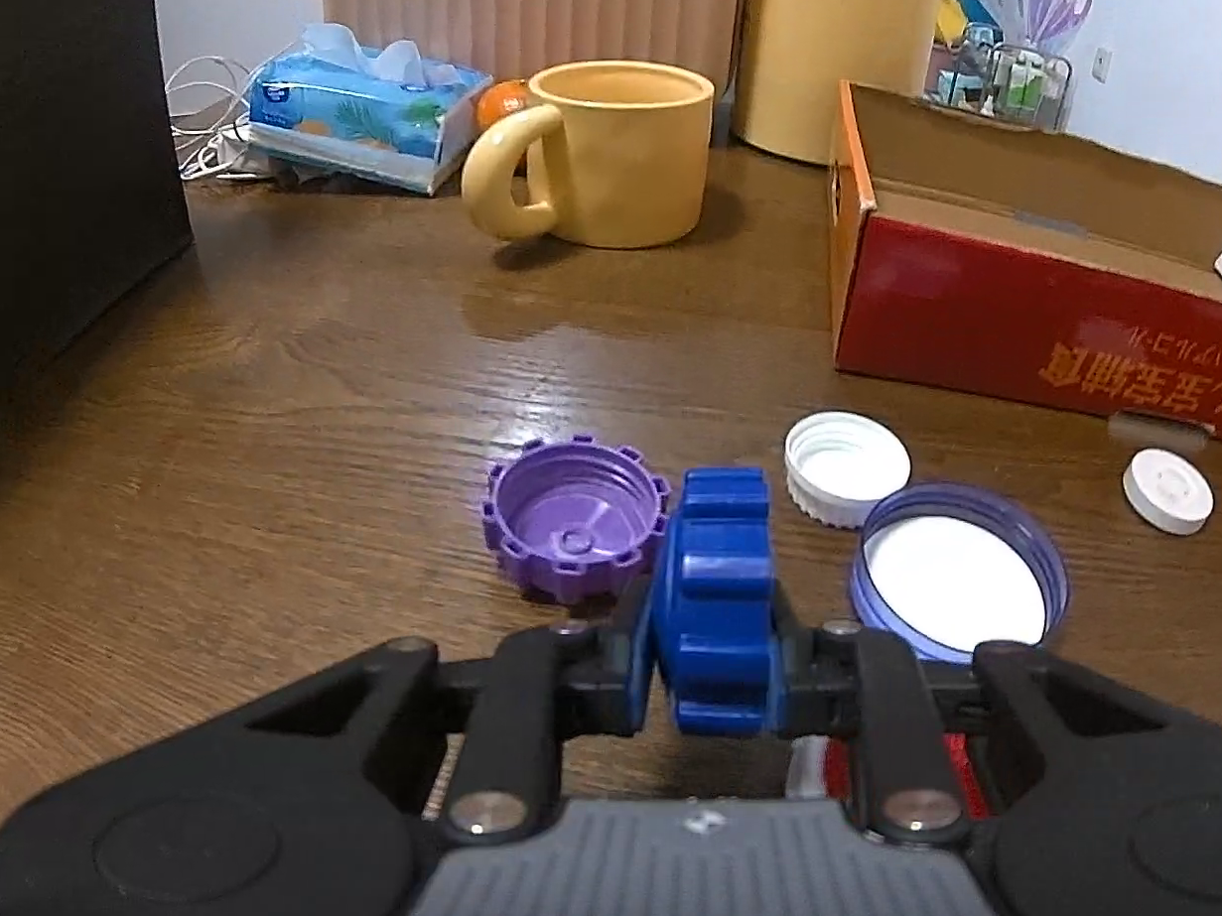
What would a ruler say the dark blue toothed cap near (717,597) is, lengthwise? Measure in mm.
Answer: 49 millimetres
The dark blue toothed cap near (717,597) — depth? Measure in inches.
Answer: 4.6 inches
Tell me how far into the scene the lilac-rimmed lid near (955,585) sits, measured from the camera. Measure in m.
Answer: 0.218 metres
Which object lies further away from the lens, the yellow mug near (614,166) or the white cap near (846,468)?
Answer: The yellow mug
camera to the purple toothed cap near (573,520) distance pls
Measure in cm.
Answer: 21.5 centimetres
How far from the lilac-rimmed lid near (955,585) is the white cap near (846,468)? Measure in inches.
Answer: 2.0 inches
